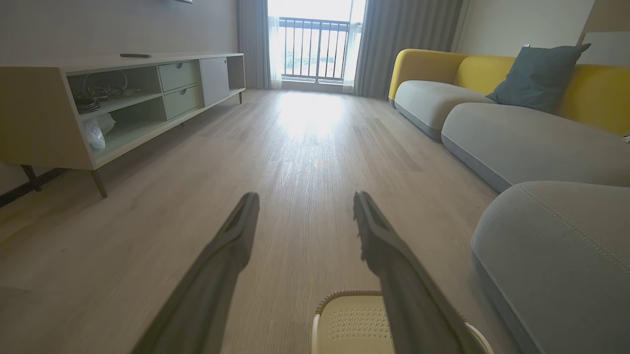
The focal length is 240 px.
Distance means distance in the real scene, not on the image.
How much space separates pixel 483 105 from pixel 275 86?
2.552 m

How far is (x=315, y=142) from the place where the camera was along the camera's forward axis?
1.626 meters

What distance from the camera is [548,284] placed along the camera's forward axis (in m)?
0.435

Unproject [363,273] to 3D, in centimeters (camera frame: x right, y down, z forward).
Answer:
(14.9, 30.6, 70.2)

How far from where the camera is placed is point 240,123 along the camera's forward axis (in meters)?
1.871

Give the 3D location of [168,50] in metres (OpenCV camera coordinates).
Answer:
(-1.073, -0.882, 1.755)

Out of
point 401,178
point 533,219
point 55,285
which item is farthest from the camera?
point 401,178

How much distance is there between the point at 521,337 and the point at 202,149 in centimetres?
150.4

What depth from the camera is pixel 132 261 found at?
0.685 metres

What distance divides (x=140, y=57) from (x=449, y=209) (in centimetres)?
159.0

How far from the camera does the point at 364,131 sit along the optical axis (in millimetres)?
1913

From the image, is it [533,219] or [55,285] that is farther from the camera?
[55,285]

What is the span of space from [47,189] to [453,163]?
2.047 m

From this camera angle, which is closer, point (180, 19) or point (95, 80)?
point (95, 80)

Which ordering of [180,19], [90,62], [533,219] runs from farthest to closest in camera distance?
[180,19] > [90,62] > [533,219]

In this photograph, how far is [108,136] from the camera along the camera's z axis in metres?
1.037

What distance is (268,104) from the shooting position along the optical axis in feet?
8.266

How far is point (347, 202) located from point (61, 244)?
0.989 m

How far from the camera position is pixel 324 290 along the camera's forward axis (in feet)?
2.108

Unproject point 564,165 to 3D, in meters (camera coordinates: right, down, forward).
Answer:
(0.892, -0.012, 0.813)

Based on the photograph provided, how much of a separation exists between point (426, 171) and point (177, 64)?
1.496m

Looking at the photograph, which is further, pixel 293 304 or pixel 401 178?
pixel 401 178

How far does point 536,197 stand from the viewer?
0.517m
